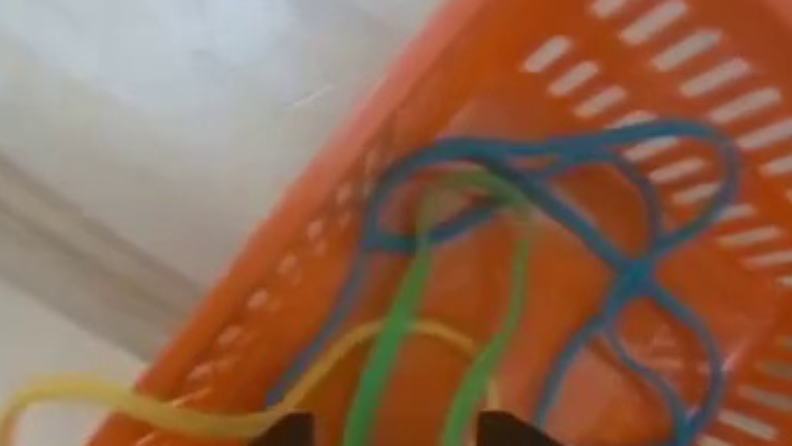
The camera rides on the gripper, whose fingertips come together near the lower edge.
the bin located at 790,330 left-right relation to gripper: Right
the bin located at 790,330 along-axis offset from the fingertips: 2 inches
